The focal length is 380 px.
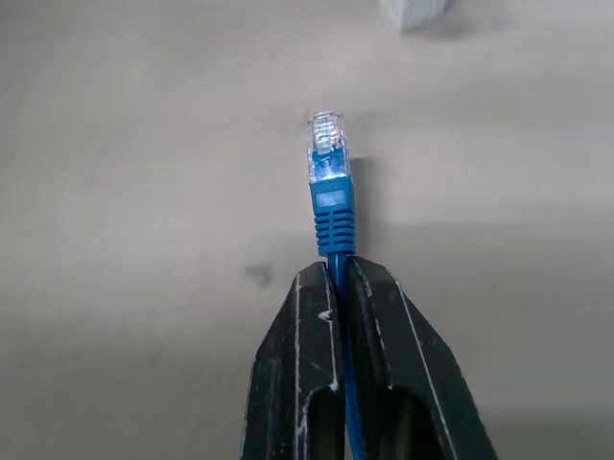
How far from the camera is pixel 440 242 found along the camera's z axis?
107mm

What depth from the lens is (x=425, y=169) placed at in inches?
4.55

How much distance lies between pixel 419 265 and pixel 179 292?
0.068 m

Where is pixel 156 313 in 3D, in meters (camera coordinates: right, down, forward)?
(-0.040, 0.023, 0.107)

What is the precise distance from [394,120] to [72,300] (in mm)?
113

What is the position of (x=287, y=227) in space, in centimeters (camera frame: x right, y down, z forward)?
(-0.4, -0.2, 11.3)

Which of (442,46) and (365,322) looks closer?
(365,322)

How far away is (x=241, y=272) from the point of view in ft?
0.360

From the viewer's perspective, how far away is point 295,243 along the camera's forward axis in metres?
0.111

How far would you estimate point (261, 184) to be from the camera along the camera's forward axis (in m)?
0.119

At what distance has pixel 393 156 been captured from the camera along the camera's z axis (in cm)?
11.8

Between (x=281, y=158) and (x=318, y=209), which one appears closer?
(x=318, y=209)

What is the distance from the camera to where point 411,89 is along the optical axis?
12.6cm

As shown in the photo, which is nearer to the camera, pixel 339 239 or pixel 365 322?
pixel 365 322

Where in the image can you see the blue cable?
(330, 205)

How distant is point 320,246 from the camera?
9.7 centimetres

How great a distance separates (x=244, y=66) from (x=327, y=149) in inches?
2.38

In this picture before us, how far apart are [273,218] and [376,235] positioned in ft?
0.101
